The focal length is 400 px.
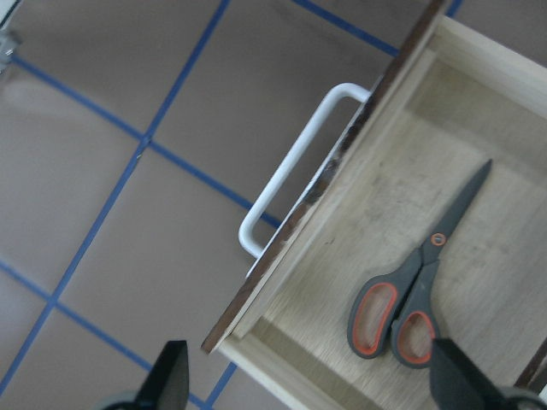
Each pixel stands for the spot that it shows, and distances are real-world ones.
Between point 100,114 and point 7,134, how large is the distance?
133 millimetres

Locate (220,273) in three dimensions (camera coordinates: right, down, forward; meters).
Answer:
(-0.069, 0.085, 0.485)

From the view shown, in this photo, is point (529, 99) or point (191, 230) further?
point (191, 230)

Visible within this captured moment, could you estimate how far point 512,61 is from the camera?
0.969ft

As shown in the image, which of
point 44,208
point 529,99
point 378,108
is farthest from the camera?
point 44,208

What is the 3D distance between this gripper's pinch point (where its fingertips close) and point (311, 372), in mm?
216

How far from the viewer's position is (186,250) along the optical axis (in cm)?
49.0

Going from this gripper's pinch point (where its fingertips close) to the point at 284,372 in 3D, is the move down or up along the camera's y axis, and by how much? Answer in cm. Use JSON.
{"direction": "down", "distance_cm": 8.5}

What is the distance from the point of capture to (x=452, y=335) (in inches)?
13.20

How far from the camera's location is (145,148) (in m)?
0.49

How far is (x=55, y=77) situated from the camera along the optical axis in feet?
1.67

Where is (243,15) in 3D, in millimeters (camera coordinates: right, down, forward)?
(-42, -230, 481)

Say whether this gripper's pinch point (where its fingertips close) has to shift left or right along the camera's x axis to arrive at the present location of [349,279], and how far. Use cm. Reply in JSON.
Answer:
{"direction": "right", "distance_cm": 5.3}

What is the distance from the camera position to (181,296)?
49.1 centimetres

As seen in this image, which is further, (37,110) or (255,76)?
(37,110)

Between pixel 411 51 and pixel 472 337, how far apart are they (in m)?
0.24

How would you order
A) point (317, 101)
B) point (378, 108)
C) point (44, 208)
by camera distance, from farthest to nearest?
point (44, 208)
point (317, 101)
point (378, 108)

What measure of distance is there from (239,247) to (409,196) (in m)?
0.22

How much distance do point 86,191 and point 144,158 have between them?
3.48 inches

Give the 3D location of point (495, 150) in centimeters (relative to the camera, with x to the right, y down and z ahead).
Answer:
(18.6, -4.6, 33.6)

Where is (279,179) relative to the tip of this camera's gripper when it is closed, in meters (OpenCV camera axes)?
(-0.010, -0.079, 0.175)

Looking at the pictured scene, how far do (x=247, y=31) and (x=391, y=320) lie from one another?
1.203ft

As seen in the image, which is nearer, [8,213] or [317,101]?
[317,101]

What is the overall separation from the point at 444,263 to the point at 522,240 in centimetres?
6.5

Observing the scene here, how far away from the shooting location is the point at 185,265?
1.608ft

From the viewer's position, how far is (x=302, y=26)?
47.3cm

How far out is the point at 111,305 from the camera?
50.1 centimetres
